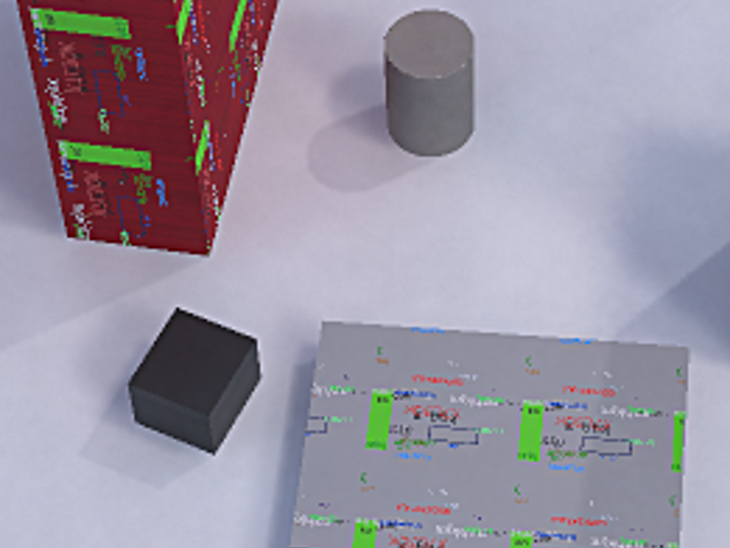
Prompt: Distance of the block at pixel column 194, row 381 from camera < 0.8 m? True or false?
Response: false

Prompt: Please tell me the depth of the point at column 292, row 37 as seen from the camera. A rough figure will do.
Response: ~1.26 m

Prompt: 0.5 m: is the point at column 144, row 88 farther than that from the camera? True or false?
Response: true

Prompt: Could you estimate how far the point at column 538, row 459 is from the camera? A rough figure will do.
Response: ~1.09 m

Prompt: How far is the point at column 292, row 37 to the block at pixel column 194, row 381? A rough figure will do.
Response: ~0.22 m

Prompt: Distance of the point at column 499, row 459 relative to the point at column 594, row 538? A rough figure will do.
Response: ~0.05 m

Prompt: Is the point at column 594, row 538 farther from the camera than the point at column 725, row 40? True or false?
Response: false

